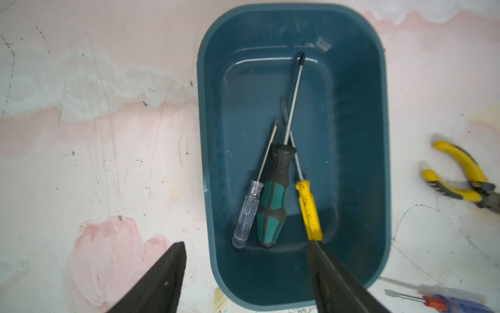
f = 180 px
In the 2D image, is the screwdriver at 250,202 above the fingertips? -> yes
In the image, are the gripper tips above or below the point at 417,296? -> above
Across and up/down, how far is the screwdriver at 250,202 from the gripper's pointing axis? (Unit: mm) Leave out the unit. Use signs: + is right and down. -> [5, 52]
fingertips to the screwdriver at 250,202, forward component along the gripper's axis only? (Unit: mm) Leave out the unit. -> 95
